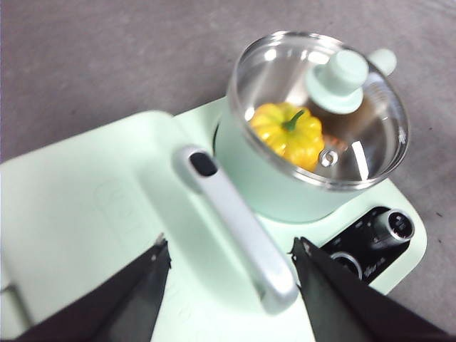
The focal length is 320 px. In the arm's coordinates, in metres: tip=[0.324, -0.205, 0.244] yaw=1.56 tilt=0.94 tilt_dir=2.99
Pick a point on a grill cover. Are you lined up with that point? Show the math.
Grill cover: pixel (86, 214)
Spot straight below the gripper: (200, 309)
Error right in the picture: about -0.089 m
Error up in the picture: about 0.063 m
Picture right, in the arm's axes = (cos(yaw), sin(yaw)) = (cos(1.56), sin(1.56)) = (0.011, 1.000)
Picture up, in the arm's axes = (-sin(yaw), cos(yaw)) = (-1.000, 0.011)
Move = error right * picture right + error up * picture up = -0.089 * (0.011, 1.000) + 0.063 * (-1.000, 0.011) = (-0.064, -0.088) m
Goal = tip + move = (0.324, -0.205) + (-0.064, -0.088) = (0.260, -0.293) m
Distance to move = sqrt((-0.064)^2 + (-0.088)^2) = 0.109 m
Lined up (within 0.02 m)? 0.109 >= 0.02, so no
